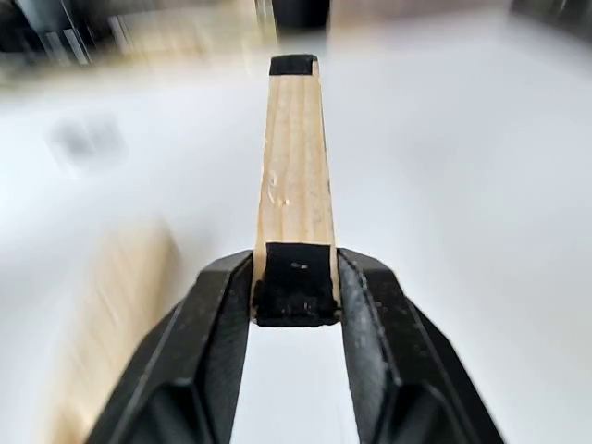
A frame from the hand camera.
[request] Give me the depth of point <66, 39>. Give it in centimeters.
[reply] 44.0 cm
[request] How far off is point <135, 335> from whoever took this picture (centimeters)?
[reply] 12.4 cm
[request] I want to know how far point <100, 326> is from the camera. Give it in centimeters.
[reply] 12.7 cm
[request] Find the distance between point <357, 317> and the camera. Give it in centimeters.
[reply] 7.2 cm
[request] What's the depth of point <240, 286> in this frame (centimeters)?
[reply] 7.9 cm
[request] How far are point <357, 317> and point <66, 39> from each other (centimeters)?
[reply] 62.9 cm
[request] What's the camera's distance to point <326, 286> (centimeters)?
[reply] 8.8 cm
